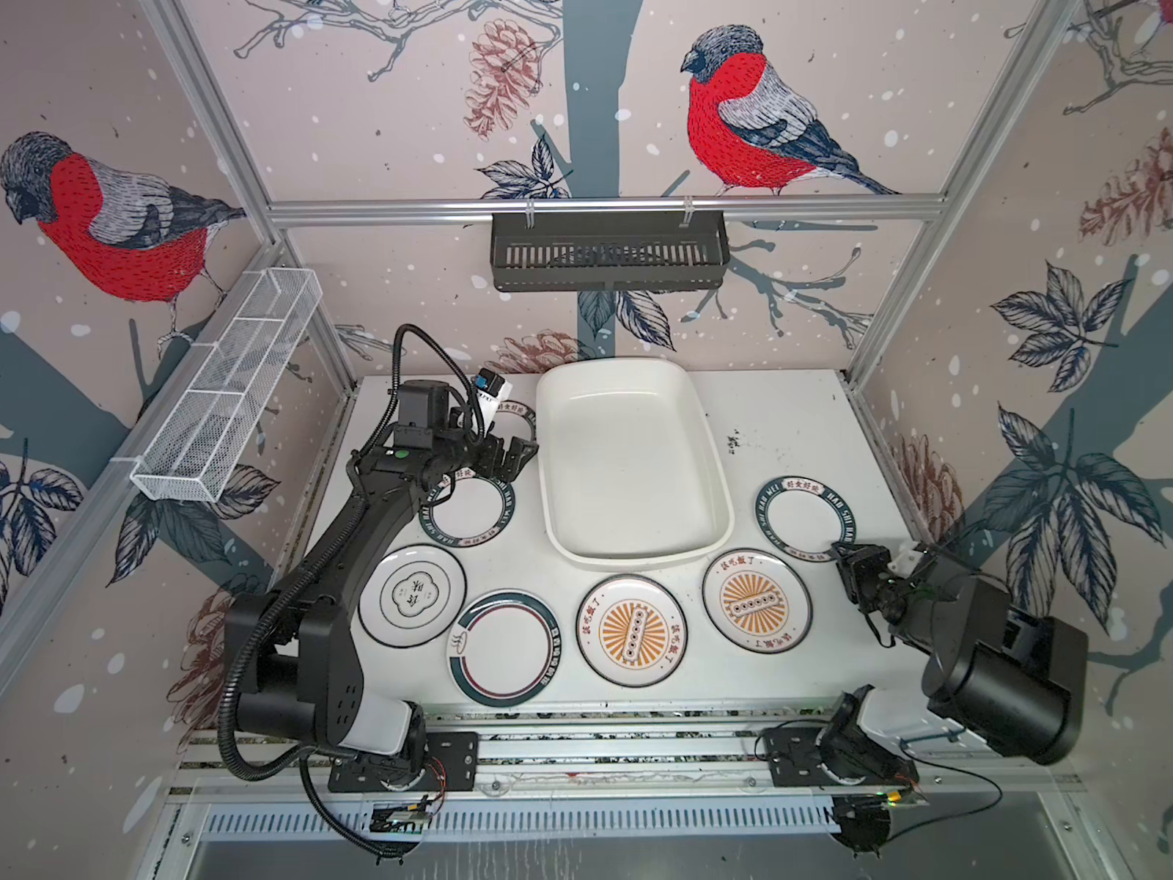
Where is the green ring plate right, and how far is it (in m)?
(804, 518), 0.993 m
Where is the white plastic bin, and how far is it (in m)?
(632, 472), 1.059 m
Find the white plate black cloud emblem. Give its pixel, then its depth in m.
(411, 595), 0.905 m
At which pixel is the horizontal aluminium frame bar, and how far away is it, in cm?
(894, 207), 94.9 cm
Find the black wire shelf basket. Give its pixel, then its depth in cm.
(532, 251), 95.6 cm
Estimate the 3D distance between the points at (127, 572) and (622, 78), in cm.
97.8
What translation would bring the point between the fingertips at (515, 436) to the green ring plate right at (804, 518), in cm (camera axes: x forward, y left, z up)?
13.8, -52.3, -15.6
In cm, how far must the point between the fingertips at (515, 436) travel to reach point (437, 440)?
17.5
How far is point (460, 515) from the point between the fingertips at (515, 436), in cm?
24.2
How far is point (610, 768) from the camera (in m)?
0.75
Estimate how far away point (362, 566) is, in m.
0.51
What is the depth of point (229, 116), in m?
0.83
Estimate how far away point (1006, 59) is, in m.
0.78
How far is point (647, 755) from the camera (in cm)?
76.0
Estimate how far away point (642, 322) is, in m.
1.18
